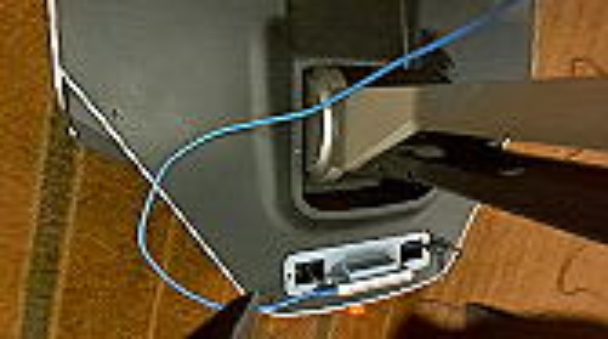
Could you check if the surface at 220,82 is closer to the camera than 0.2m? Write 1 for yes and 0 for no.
0
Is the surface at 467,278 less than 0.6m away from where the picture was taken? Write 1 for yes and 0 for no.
0
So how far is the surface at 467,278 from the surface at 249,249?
0.906m
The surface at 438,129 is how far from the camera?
0.219m
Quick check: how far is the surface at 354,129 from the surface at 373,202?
0.163m
